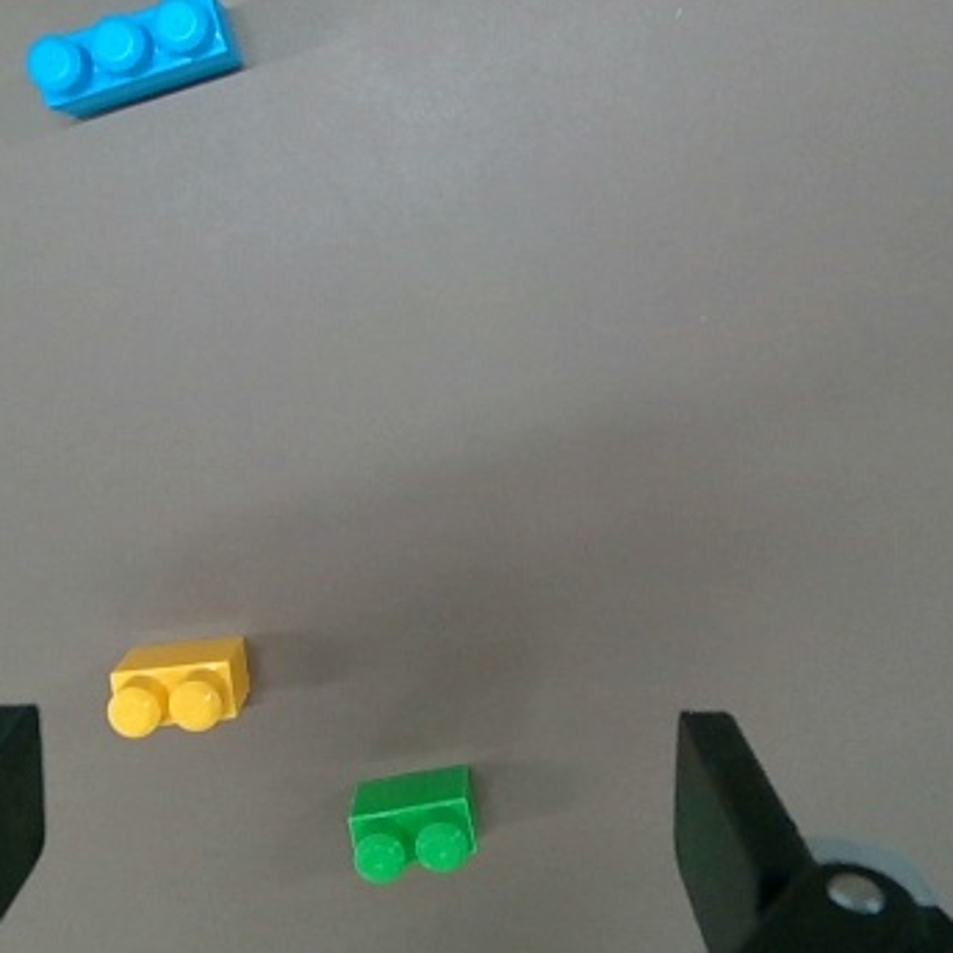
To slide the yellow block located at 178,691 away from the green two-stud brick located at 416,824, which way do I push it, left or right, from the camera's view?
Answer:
Left
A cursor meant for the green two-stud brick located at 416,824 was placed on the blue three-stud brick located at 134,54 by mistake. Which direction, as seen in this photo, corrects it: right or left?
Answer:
Right
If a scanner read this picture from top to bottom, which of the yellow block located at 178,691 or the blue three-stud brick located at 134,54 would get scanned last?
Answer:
The yellow block
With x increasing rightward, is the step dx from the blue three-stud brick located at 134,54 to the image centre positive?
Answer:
Yes
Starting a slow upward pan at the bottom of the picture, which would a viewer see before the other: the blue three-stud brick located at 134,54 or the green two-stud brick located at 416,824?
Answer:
The green two-stud brick
